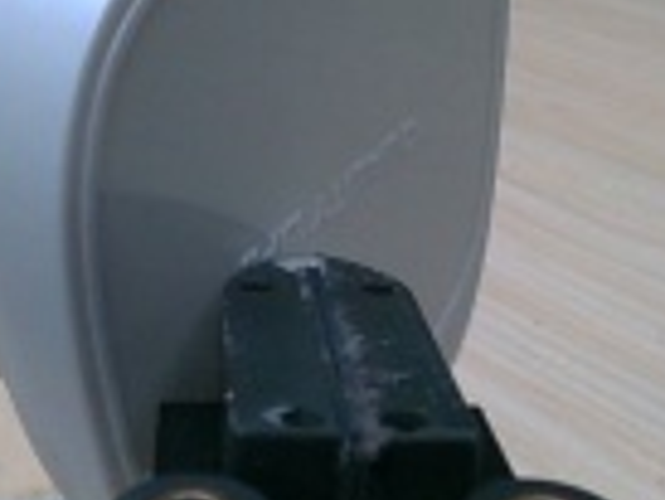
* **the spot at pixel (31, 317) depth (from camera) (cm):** 8.7
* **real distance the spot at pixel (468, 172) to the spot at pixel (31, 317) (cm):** 9.4
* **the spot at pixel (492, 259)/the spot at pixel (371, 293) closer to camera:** spot at pixel (371, 293)
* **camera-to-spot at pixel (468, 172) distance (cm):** 16.7
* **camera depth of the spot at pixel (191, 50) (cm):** 8.6
